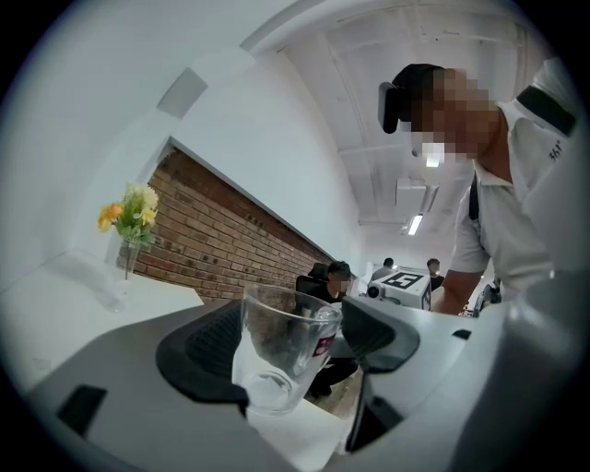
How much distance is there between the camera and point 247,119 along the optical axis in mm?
770

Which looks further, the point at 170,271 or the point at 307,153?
the point at 307,153

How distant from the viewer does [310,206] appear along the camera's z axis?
150.6 cm

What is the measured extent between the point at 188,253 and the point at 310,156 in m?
1.456

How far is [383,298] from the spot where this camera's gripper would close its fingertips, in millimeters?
150

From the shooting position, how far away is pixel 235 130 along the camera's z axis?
72.6 cm

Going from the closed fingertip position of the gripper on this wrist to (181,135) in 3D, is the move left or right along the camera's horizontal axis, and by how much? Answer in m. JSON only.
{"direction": "left", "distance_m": 0.573}

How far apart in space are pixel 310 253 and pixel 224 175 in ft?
4.718

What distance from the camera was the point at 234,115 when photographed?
692mm

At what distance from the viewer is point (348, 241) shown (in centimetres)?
283.2

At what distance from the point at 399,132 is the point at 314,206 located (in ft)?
5.742

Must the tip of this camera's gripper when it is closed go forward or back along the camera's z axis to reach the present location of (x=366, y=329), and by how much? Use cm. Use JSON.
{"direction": "back", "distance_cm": 4.9}

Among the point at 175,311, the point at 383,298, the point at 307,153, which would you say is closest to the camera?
the point at 383,298

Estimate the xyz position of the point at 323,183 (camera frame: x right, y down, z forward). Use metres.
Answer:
(0.385, -0.662, 1.702)

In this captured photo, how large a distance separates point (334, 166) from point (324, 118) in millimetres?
714

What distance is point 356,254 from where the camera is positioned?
3.697m

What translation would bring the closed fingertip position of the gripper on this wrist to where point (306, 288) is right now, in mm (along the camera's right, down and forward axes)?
(129, 486, 1252)

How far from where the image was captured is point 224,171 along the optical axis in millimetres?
736

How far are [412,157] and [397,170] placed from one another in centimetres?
39.1

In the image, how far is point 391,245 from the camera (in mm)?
4196

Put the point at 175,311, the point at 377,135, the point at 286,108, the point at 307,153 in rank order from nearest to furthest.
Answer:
the point at 175,311 < the point at 286,108 < the point at 307,153 < the point at 377,135

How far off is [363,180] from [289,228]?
2091 millimetres

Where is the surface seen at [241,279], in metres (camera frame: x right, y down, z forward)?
(-0.421, 0.361, 1.058)

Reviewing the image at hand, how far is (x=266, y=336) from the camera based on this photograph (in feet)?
0.235

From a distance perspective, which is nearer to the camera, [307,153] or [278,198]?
[278,198]

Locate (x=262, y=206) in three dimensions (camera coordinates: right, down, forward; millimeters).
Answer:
(-237, -219, 1044)

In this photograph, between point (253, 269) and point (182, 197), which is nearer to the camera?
point (182, 197)
